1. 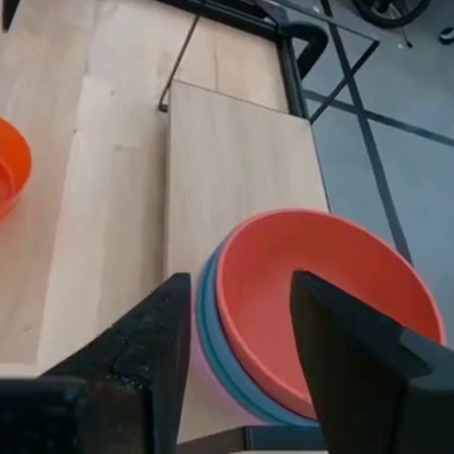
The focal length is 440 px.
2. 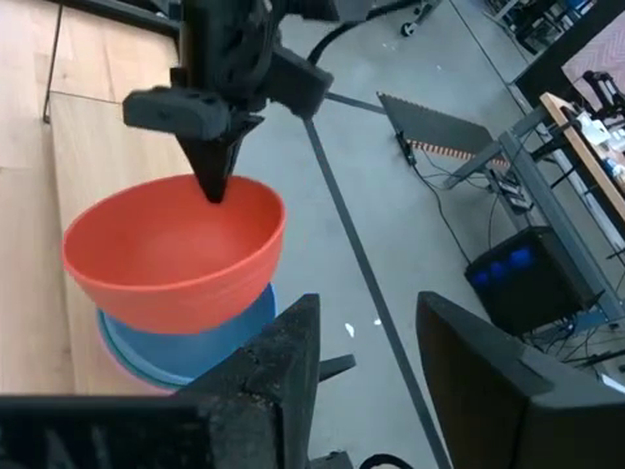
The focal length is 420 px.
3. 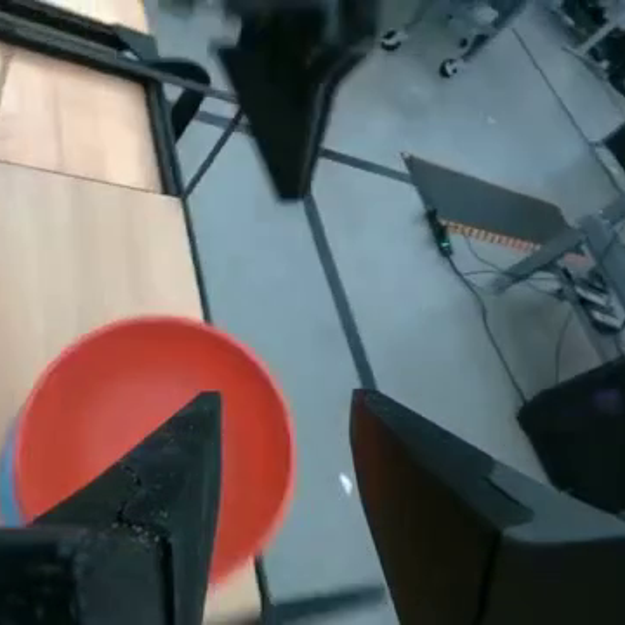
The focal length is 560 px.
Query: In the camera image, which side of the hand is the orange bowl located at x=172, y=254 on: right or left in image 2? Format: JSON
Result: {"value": "left"}
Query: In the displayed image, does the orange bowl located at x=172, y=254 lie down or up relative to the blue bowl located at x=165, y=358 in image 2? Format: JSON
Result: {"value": "up"}
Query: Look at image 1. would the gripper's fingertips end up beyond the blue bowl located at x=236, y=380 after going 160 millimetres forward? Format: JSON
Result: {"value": true}
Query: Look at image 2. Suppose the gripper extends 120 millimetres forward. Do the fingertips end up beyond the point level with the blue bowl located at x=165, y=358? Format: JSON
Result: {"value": false}
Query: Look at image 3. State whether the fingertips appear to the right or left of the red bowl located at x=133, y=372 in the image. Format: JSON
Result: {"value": "right"}
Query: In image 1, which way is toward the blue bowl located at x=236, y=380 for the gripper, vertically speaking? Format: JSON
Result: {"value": "down"}
